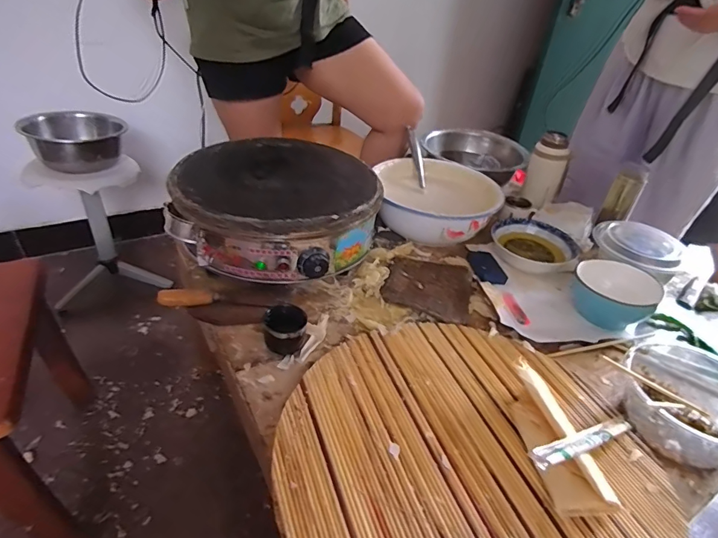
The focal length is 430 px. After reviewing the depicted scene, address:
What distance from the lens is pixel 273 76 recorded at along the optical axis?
3.612 ft

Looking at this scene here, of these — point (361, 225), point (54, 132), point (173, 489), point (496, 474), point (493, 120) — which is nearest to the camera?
point (496, 474)

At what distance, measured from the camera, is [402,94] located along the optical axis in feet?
3.567

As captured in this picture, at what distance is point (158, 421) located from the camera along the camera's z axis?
41.74 inches

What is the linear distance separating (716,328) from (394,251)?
1.936 ft

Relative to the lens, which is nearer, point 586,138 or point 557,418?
point 557,418

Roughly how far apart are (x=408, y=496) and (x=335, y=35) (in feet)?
3.343

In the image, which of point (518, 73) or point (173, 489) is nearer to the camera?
point (173, 489)

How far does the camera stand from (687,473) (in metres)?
0.519

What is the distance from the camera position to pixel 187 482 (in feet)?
3.088

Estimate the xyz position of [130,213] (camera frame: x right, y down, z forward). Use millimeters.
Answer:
(-923, -226, 1725)

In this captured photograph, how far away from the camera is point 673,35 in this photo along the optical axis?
2.911 ft

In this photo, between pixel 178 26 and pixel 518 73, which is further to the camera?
pixel 518 73

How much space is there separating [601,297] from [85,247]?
1.762m

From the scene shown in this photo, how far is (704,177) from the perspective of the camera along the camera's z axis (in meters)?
0.929

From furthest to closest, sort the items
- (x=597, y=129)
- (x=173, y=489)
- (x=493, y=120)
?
(x=493, y=120), (x=597, y=129), (x=173, y=489)

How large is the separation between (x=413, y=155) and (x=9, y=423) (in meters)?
0.898

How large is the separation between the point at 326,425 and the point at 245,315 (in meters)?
0.245

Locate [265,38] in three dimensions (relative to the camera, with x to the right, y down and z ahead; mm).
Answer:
(-219, -537, 996)

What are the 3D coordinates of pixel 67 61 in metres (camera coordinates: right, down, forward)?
(-0.828, -0.591, 1.213)

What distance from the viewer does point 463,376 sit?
0.612 metres

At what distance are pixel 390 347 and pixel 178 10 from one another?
1.007 meters

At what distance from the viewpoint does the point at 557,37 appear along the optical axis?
1.816 meters
